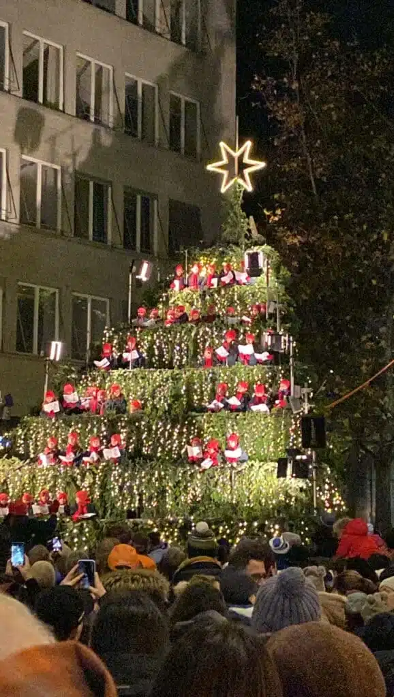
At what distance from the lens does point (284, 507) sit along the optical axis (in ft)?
65.5

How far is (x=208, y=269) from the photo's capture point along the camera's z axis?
78.7ft

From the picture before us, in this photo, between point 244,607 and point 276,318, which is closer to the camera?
point 244,607

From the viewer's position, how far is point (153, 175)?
33438 mm

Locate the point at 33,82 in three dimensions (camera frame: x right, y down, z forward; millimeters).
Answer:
(-4276, -6971, 30906)

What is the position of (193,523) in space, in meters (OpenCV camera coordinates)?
(-0.06, 2.91, 19.67)

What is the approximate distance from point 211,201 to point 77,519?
1650cm

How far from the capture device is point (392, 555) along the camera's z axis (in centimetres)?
1338

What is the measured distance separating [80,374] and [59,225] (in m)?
8.14

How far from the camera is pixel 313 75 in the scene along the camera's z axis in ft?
103

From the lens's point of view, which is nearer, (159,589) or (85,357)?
(159,589)

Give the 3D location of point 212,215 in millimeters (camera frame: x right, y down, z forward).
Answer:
(454, -3942, 34906)

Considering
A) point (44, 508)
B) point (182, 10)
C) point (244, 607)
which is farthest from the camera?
point (182, 10)

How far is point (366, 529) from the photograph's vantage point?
13.8 metres

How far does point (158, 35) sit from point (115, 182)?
4619 millimetres

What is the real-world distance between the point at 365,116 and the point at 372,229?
3478mm

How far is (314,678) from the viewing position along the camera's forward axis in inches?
130

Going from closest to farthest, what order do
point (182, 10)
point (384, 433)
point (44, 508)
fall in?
point (44, 508) → point (384, 433) → point (182, 10)

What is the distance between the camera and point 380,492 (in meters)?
28.5

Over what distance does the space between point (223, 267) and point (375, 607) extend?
55.0ft

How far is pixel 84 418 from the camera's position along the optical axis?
22312 mm

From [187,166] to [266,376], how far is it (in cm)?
1431

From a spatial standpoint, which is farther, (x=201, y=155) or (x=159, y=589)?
(x=201, y=155)
